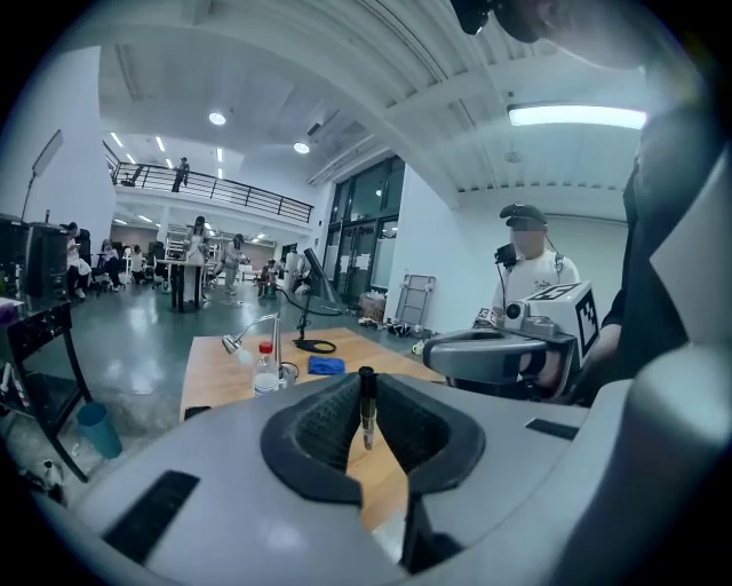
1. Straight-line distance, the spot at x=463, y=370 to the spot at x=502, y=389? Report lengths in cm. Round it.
5
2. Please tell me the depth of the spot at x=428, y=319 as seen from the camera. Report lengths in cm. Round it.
297
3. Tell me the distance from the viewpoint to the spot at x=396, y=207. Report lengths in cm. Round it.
402
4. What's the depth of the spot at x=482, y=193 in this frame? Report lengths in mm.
2406
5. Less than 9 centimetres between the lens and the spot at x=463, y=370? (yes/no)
No.
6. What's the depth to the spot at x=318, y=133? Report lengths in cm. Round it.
361
